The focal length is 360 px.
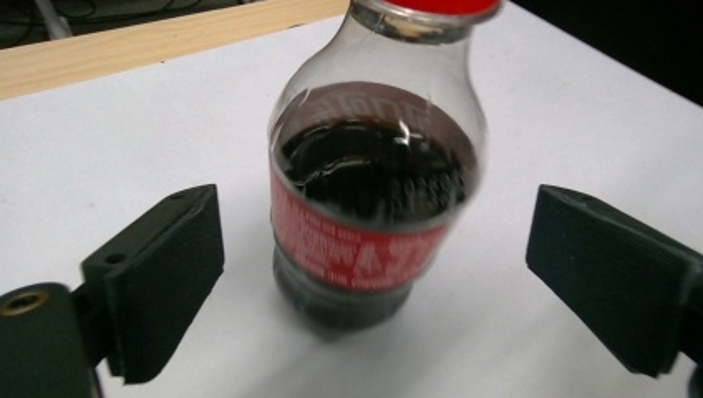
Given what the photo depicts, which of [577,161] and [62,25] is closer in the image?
[577,161]

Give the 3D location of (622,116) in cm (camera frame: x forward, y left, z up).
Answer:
(31.4, -23.8, 7.3)

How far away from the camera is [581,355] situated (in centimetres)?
17.6

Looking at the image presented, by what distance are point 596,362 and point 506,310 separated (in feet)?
0.153

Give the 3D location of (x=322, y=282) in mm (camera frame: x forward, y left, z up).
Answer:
(139, 11, -32)

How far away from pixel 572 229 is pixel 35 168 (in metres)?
0.257

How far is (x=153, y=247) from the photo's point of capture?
0.069 metres

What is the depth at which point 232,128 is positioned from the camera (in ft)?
0.783

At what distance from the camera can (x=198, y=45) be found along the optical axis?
0.317 m

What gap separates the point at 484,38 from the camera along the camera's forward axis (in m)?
0.364

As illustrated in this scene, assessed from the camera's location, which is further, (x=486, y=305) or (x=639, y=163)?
(x=639, y=163)

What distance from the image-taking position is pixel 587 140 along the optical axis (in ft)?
0.938

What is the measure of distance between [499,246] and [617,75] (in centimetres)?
28.1

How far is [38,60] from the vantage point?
28.0 centimetres

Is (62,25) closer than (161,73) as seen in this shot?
No

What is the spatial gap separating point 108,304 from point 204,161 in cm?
16.8

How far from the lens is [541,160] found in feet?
0.861
